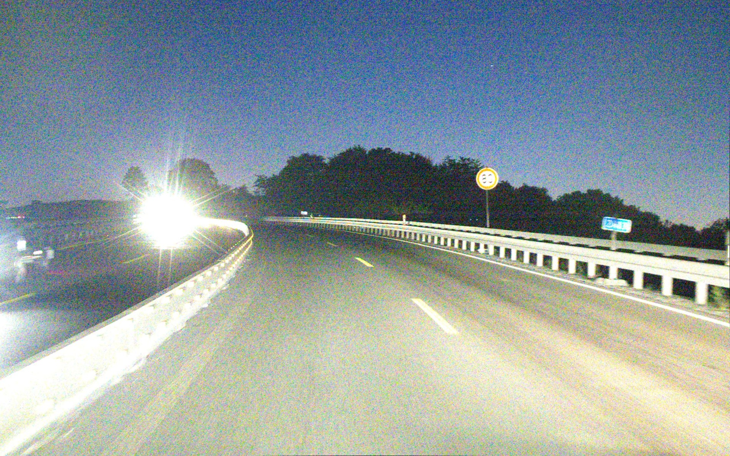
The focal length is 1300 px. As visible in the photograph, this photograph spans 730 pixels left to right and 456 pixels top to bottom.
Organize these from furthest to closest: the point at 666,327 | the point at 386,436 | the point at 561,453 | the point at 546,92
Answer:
1. the point at 546,92
2. the point at 666,327
3. the point at 386,436
4. the point at 561,453

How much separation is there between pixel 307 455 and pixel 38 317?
10.4 metres

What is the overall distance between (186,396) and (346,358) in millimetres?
2938

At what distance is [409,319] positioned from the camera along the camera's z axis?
696 inches

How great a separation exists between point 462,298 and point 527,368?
9.40 meters

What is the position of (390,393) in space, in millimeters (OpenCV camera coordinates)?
(228, 1375, 10596)

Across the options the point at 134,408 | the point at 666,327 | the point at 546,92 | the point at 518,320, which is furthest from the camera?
the point at 546,92

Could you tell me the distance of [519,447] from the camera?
27.2ft

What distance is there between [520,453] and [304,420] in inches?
69.1

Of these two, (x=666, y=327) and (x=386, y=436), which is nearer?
(x=386, y=436)

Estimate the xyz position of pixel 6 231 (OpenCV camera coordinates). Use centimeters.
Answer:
(-659, 14, 2410)

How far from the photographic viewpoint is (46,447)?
26.7 feet

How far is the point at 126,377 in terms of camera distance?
36.6ft

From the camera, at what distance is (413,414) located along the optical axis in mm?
9541

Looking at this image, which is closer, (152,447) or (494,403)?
(152,447)

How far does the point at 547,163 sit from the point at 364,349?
31720mm

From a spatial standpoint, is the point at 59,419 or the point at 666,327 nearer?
the point at 59,419

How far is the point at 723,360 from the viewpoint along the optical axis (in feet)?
43.0

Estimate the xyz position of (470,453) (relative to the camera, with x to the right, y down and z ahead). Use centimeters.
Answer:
(67, 141, 806)

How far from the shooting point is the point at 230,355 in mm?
13211

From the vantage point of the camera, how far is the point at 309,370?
476 inches

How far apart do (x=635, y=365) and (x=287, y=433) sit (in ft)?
16.9

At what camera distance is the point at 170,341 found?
14.0 meters
